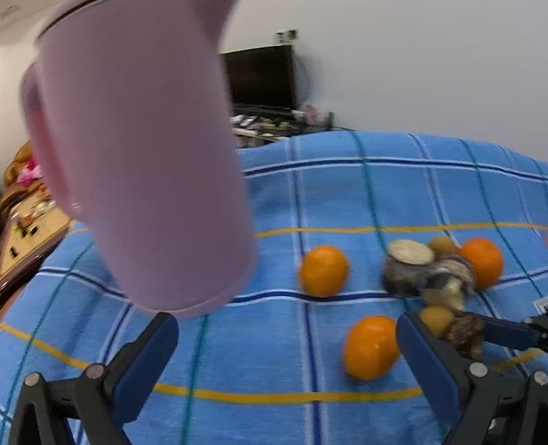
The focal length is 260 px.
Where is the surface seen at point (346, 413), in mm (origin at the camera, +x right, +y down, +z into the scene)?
(40, 107, 115)

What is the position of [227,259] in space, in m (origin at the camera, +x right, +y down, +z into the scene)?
(-0.034, 0.026, 0.188)

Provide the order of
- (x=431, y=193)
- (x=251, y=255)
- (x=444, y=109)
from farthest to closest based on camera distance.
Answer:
(x=444, y=109) → (x=431, y=193) → (x=251, y=255)

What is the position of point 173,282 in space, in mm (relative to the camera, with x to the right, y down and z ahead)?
(-70, 40, 169)

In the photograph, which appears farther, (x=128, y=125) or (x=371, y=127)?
(x=371, y=127)

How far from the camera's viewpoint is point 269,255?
0.236 m

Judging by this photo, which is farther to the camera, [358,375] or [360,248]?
[360,248]

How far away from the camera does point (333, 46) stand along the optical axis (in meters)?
1.283

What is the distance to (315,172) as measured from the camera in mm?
276

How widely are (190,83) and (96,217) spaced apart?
0.321 ft

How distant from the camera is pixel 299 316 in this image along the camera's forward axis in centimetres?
17.5

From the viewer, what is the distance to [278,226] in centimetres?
26.4

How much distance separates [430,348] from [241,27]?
2229 mm

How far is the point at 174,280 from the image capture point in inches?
6.64

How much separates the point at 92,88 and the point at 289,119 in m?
1.610

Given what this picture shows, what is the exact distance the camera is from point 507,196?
0.792 ft

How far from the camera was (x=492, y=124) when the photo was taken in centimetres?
88.3

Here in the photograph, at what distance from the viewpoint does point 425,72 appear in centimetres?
101.3

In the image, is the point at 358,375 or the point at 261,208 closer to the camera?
the point at 358,375

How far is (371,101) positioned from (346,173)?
1.329 metres

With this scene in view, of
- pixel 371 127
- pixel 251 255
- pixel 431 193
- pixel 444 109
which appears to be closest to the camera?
pixel 251 255

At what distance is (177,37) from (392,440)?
0.793ft

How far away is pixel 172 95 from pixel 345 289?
17.7 centimetres
